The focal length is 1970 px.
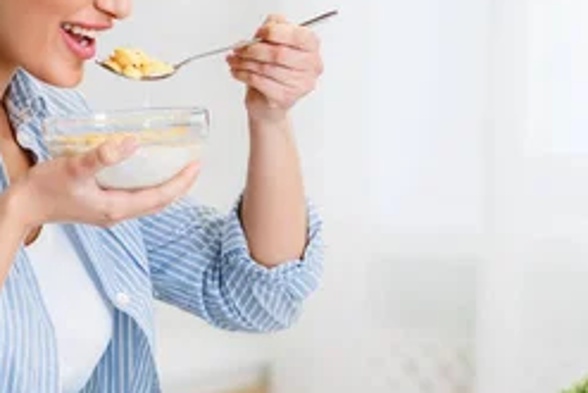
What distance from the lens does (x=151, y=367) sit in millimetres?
1998

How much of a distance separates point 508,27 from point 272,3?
513 millimetres

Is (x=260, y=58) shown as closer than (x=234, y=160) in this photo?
Yes

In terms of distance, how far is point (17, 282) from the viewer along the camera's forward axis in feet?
5.96

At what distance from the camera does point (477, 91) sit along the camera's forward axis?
357cm

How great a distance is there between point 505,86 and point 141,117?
1.79 meters

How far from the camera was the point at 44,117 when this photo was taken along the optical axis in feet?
6.57

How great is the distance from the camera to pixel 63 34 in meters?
1.85

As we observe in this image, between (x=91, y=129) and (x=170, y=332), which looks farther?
(x=170, y=332)

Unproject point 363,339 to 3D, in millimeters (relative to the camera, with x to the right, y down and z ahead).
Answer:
(129, 267, 3692)

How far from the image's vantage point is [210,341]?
3.77m

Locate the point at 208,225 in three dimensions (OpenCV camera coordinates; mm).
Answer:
(-94, 31, 2154)

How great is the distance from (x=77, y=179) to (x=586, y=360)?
194 centimetres

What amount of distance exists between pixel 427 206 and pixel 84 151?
6.33 feet

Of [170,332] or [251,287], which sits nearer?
[251,287]

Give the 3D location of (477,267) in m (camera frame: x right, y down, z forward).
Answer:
(0.33, 0.13, 3.57)

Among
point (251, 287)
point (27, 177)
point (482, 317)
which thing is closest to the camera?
point (27, 177)

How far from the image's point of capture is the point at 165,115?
1.79m

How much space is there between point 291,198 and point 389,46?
62.8 inches

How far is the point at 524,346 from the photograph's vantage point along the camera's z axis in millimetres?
3525

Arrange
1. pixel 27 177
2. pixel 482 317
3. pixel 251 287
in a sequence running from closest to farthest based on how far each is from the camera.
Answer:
1. pixel 27 177
2. pixel 251 287
3. pixel 482 317

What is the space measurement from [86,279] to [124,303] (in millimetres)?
46

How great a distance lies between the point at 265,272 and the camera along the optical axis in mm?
2086
